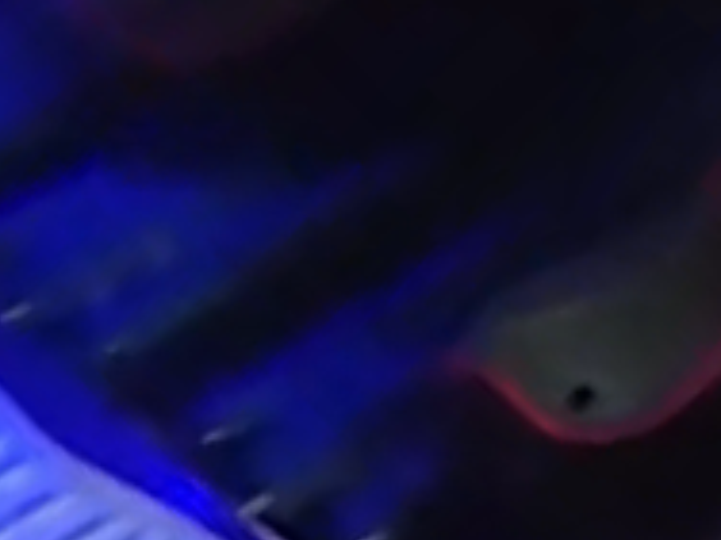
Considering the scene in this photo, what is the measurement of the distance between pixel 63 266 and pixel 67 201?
0.043 metres

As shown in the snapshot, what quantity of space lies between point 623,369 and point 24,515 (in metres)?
0.180

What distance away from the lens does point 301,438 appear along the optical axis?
0.710 metres

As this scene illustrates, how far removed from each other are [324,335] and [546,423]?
0.166 meters

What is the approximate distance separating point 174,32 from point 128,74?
0.081 ft

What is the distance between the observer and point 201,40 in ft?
2.789

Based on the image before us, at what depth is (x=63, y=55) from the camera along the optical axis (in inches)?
34.27

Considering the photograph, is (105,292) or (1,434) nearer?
(1,434)

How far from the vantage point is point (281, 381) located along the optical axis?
2.421 ft

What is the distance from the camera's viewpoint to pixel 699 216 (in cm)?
63.1

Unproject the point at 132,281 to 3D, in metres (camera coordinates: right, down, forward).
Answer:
(-0.083, 0.004, 0.778)

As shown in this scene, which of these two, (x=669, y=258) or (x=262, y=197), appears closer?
(x=669, y=258)

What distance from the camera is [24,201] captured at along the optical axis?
2.733 feet

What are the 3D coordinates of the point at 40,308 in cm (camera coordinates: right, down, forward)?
(-11.5, 1.4, 76.4)

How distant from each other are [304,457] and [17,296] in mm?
136

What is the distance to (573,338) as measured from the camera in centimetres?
62.4

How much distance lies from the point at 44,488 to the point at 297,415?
0.113 meters

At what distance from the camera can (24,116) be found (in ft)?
2.817

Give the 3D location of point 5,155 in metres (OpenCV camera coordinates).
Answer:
(-0.141, -0.046, 0.850)

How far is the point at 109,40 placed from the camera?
86.2cm
